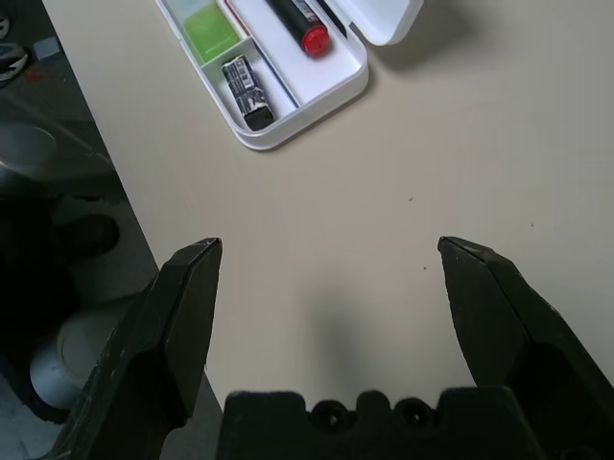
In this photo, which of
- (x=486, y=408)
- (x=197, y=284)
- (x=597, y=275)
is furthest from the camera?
(x=597, y=275)

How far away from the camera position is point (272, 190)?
0.21 metres

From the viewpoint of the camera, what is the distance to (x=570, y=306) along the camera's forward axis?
169mm

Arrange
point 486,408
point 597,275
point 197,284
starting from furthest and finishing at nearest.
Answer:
point 597,275, point 197,284, point 486,408

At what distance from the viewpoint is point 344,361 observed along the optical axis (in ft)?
0.58

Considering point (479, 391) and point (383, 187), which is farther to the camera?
point (383, 187)

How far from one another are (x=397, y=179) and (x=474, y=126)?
0.05 metres

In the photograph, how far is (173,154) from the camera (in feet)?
0.74

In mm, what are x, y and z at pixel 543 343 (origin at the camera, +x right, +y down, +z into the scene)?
(48, 22, 73)

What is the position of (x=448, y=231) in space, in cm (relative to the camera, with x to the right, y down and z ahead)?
(7.3, 0.1, 18.7)

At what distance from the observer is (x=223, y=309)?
19.5cm

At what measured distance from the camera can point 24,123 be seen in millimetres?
413

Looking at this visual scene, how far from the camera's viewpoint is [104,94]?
0.807ft

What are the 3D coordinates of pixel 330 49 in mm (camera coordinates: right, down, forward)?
(18, -107, 223)

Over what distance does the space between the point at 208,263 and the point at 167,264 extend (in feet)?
0.04

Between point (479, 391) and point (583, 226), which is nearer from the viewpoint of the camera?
point (479, 391)

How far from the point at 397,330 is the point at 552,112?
136 millimetres

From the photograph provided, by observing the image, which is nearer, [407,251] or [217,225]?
[407,251]

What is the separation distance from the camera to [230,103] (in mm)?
226

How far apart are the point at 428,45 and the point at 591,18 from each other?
8.3cm

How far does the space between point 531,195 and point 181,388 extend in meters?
0.18

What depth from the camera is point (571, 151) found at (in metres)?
0.18

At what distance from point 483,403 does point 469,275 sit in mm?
48
